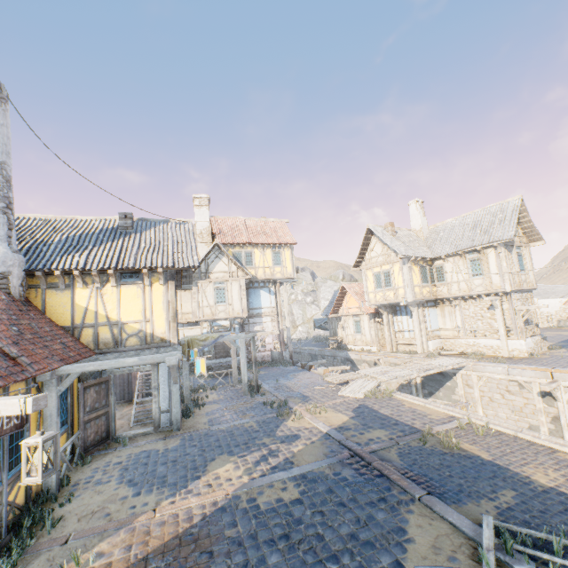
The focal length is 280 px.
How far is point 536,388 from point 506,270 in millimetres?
7116

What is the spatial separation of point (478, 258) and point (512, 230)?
2.42 meters

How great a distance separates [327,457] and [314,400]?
4.93m

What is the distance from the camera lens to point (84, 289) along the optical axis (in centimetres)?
995

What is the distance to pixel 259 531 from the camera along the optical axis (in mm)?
4938

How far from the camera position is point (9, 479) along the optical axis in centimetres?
539

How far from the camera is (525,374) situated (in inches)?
550

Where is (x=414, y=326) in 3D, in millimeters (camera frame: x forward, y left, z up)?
(20484, -9442, -3041)

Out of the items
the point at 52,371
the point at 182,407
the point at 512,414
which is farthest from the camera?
the point at 512,414

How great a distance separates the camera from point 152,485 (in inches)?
265

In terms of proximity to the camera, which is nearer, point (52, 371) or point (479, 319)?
point (52, 371)

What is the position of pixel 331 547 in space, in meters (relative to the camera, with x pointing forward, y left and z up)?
(4.46, -0.75, -4.13)

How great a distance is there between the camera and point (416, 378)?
1909 cm

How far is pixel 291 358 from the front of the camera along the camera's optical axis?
78.7ft

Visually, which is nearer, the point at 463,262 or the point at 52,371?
the point at 52,371

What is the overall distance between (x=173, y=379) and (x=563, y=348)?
77.8 feet

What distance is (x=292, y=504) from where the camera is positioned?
5559 millimetres

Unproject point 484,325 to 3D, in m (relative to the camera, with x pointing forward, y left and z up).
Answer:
(18.95, -13.36, -2.75)

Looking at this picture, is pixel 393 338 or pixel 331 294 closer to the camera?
pixel 393 338

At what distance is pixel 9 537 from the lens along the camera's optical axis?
5.27m

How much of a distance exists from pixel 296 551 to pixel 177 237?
1142 centimetres

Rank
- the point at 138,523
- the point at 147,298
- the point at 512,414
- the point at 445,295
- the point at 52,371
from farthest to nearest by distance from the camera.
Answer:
the point at 445,295
the point at 512,414
the point at 147,298
the point at 52,371
the point at 138,523

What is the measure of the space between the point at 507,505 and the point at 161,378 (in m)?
10.0
